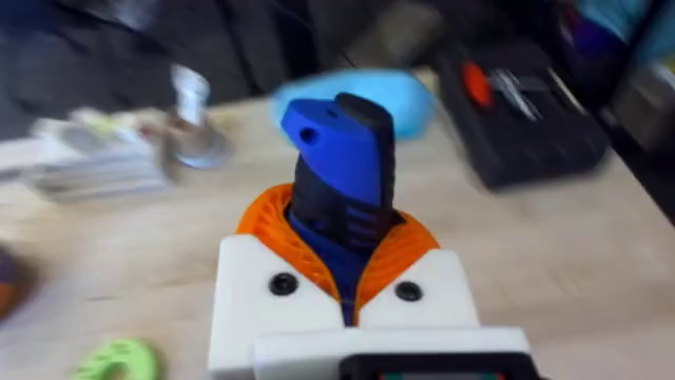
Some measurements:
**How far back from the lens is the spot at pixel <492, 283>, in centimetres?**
46.2

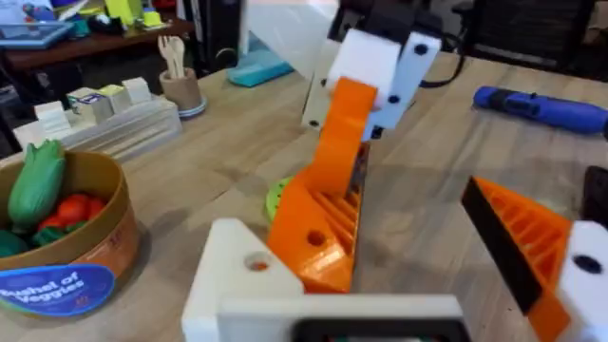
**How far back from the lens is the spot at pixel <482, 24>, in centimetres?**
159.7

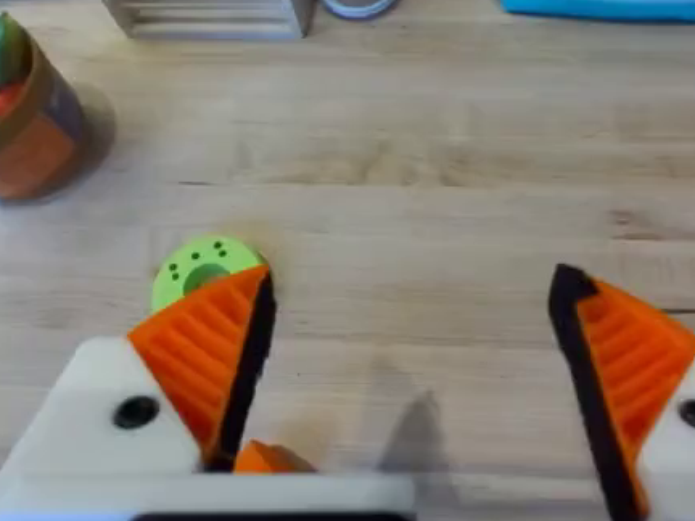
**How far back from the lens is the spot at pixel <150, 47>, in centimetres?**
60.5

